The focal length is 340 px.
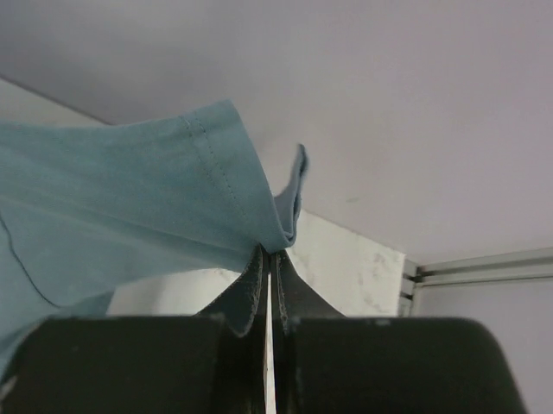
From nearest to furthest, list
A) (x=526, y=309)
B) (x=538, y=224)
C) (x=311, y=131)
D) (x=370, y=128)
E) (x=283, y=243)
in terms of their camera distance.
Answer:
(x=283, y=243) → (x=370, y=128) → (x=311, y=131) → (x=538, y=224) → (x=526, y=309)

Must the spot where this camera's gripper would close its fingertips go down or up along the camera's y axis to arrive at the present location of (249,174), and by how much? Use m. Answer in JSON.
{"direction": "up", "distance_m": 0.035}

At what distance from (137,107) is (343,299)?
350 mm

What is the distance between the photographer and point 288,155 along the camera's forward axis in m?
0.36

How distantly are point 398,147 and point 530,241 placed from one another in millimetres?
218

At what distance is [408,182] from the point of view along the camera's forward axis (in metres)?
0.34

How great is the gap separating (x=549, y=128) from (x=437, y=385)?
0.28 meters

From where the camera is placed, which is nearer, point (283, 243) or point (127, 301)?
point (283, 243)

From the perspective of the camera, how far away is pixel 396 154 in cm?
30.9

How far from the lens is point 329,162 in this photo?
1.155 feet

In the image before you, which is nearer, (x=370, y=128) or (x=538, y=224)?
(x=370, y=128)

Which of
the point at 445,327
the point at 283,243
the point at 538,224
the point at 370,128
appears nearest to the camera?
the point at 445,327

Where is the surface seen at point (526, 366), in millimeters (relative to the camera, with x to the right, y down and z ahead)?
(280, 177, 373)

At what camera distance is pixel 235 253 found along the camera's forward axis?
0.16 m

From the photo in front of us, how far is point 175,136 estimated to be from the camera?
0.16 meters

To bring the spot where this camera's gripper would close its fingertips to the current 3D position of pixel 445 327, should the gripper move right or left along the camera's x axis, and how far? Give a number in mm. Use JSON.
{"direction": "right", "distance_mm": 19}

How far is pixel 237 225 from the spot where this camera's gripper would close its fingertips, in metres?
0.02

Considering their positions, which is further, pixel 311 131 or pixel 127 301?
pixel 127 301

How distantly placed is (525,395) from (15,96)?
0.65m

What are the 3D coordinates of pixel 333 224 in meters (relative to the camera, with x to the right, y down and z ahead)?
(0.085, 0.024, 0.486)

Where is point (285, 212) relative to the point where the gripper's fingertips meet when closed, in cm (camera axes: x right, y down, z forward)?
(0.7, -1.9, 0.3)

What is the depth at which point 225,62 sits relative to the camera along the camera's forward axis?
0.27 m

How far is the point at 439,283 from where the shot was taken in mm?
517

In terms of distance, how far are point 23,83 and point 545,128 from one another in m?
0.50

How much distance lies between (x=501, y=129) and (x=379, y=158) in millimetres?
101

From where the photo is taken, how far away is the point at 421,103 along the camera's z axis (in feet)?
0.81

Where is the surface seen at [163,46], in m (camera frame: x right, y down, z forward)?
(-0.089, -0.129, 0.268)
